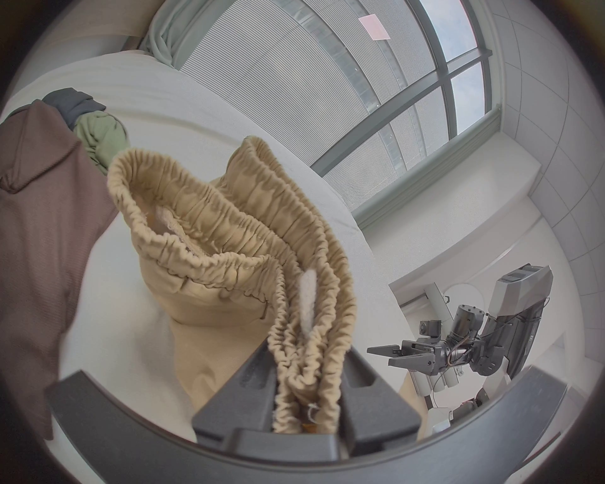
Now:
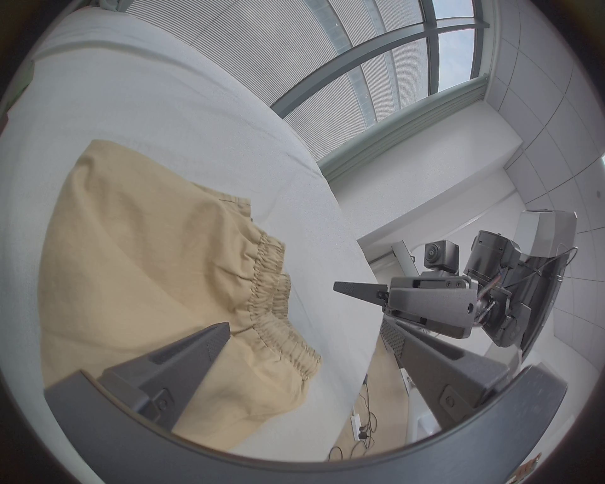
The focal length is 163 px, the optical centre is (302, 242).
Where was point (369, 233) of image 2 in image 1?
[402, 277]
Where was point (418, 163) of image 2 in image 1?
[447, 206]
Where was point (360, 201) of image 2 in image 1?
[392, 246]
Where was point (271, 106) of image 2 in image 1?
[312, 166]
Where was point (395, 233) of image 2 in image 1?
[428, 275]
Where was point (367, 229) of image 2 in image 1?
[400, 273]
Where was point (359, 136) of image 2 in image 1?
[390, 186]
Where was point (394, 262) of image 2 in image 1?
[427, 305]
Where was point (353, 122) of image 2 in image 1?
[384, 174]
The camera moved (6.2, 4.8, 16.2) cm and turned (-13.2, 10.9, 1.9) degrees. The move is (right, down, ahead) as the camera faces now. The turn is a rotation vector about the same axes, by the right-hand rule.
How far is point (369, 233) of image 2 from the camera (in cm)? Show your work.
Match in image 1: (402, 277)
Lens distortion: too large to triangulate
Estimated depth ≈ 179.7 cm
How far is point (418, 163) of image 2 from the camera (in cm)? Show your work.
Match in image 1: (447, 206)
Lens distortion: too large to triangulate
Estimated depth ≈ 149.2 cm
